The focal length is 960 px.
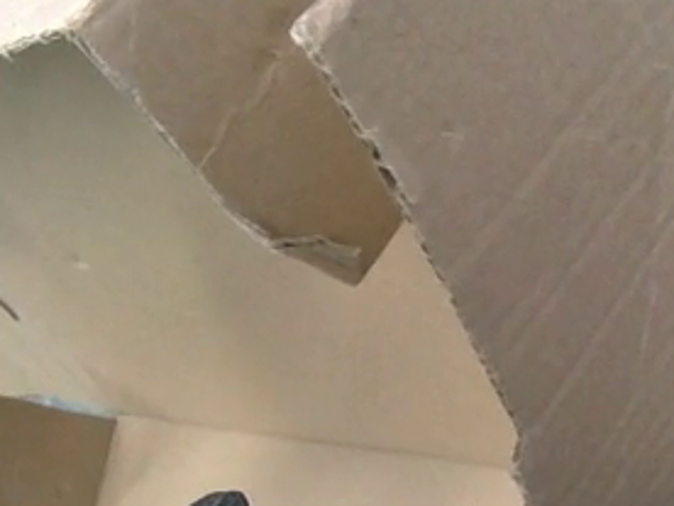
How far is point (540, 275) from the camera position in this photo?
0.412 feet

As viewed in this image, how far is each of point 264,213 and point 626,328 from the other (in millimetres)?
59

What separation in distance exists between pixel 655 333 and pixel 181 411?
0.274 metres

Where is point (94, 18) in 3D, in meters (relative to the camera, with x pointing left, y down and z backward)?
(0.031, -0.030, -0.138)

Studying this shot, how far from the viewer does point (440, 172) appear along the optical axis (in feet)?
0.374

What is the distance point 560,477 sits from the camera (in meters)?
0.131

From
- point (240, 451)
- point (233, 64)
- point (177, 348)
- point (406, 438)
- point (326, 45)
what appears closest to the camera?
point (326, 45)

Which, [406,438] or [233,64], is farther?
[406,438]

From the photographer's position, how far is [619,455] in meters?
0.139

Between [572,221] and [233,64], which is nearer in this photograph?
[572,221]

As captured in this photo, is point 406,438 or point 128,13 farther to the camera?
point 406,438

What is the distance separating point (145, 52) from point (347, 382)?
169mm

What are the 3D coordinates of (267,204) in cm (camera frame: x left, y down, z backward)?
(1.0, -0.7, -15.7)

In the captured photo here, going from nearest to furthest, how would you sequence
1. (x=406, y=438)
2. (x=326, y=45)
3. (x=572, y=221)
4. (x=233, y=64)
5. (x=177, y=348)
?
(x=326, y=45) → (x=572, y=221) → (x=233, y=64) → (x=406, y=438) → (x=177, y=348)

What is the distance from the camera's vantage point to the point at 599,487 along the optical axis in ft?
0.449

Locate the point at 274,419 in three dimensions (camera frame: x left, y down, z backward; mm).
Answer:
(22, 59, -347)

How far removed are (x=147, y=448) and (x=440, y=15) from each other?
13.05 inches

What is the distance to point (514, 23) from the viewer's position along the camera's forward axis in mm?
119

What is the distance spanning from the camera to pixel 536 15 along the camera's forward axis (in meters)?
0.121

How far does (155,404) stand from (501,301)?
0.297 m

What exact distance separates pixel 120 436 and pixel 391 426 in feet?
0.550

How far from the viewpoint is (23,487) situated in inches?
15.79

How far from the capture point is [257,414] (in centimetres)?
35.1
